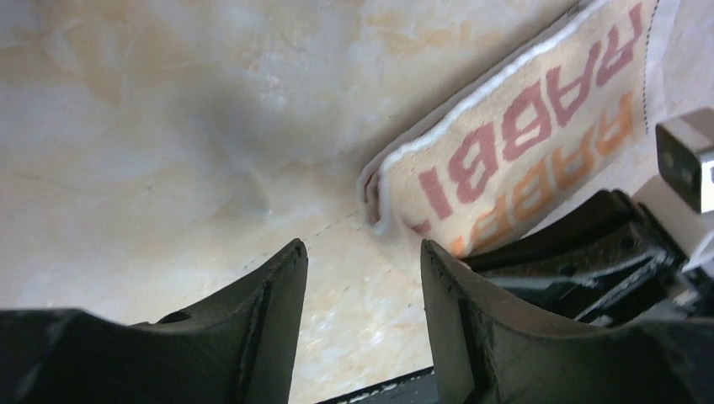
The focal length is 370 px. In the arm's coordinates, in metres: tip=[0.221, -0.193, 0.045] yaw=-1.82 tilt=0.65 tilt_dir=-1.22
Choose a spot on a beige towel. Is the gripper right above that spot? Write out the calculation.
Beige towel: at (474, 174)
Where the gripper would land: (321, 207)
Gap right in the image ~ 0.090 m
Gap up in the image ~ 0.001 m
Image right, in the arm's axes = (cos(yaw), sin(yaw)) = (cos(-1.82), sin(-1.82)) = (-0.247, -0.969)
Image up, in the arm's axes = (-sin(yaw), cos(yaw)) = (0.969, -0.247)
Move = gap right * image right + gap up * image up = 0.090 * (-0.247, -0.969) + 0.001 * (0.969, -0.247) = (-0.021, -0.087) m
Goal = tip + move = (0.221, -0.193) + (-0.021, -0.087) = (0.200, -0.280) m
Length of the move = sqrt((-0.021)**2 + (-0.087)**2) = 0.089 m
Lined up (within 0.02 m)? 0.089 >= 0.02, so no
